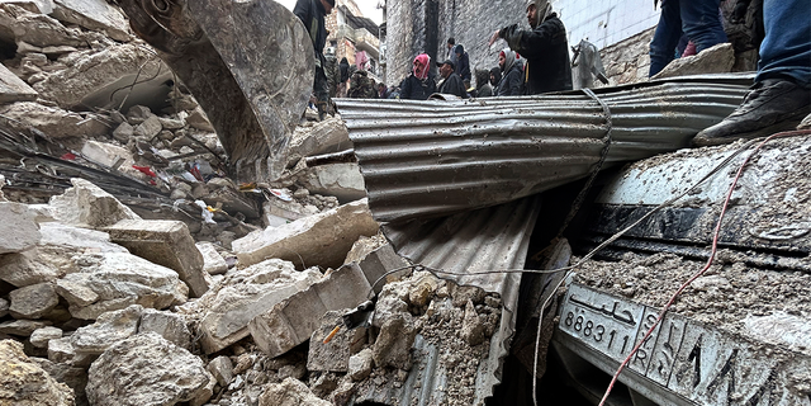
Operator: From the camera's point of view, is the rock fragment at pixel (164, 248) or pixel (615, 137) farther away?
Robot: The rock fragment at pixel (164, 248)
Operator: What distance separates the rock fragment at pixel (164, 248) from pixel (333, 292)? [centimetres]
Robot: 80.2 centimetres
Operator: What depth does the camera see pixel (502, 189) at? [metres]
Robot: 1.041 metres
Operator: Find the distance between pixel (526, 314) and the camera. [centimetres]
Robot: 105.7 centimetres
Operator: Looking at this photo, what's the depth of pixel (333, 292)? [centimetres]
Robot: 141.7 centimetres
